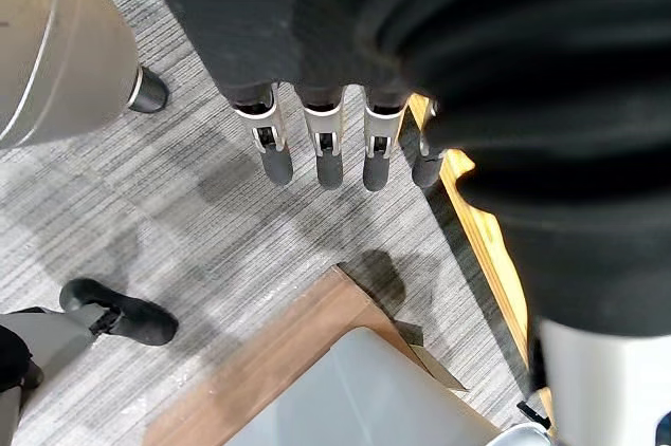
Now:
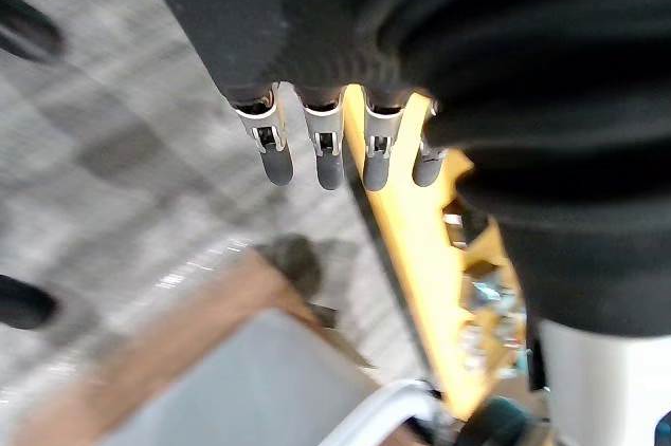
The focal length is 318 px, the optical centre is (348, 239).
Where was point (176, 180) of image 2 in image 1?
[268, 206]
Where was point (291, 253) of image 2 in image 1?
[373, 269]
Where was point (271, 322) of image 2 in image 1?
[362, 340]
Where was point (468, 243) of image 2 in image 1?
hidden
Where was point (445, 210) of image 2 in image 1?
hidden
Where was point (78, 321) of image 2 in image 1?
[193, 337]
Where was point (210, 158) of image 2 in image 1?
[296, 182]
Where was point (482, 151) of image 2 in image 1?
on the gripper
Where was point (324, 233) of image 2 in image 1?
[404, 247]
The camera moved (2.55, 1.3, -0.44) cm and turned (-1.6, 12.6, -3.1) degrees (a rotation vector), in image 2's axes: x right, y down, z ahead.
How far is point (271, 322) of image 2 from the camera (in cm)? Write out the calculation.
In image 1: (362, 340)
Lens distortion: small
Corrected for the turn = (362, 340) rotated by (1.6, -12.6, 3.1) degrees = (286, 331)
Disparity in x = 286 - 271 = 15 px
Pixels from centre = 286 - 348 = -62 px
Depth = (focal length · move right - pixels from centre · move ahead) / disparity = (318 · 2.55 - (-62) · (-0.44)) / 15 = (810.9 - 27.28) / 15 = 783.62 / 15 = 52.2 cm
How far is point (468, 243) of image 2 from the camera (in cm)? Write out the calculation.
In image 1: hidden, so can't triangulate
Depth ≈ 69.7 cm
